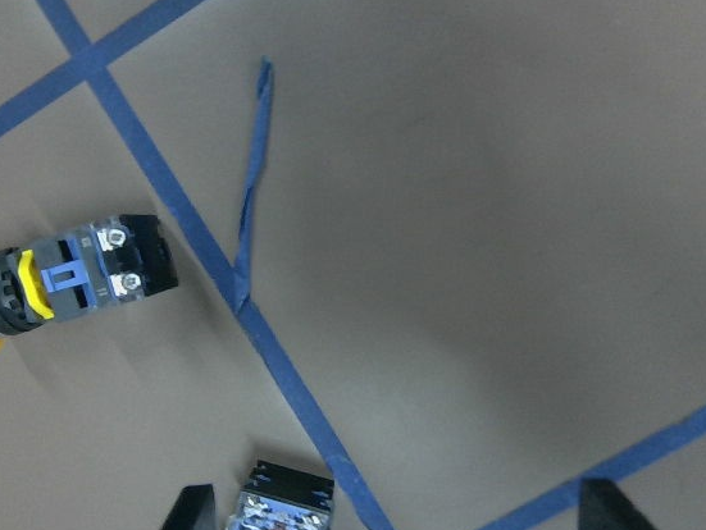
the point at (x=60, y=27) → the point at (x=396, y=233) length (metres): 0.152
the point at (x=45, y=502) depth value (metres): 0.242
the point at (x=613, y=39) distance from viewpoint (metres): 0.222
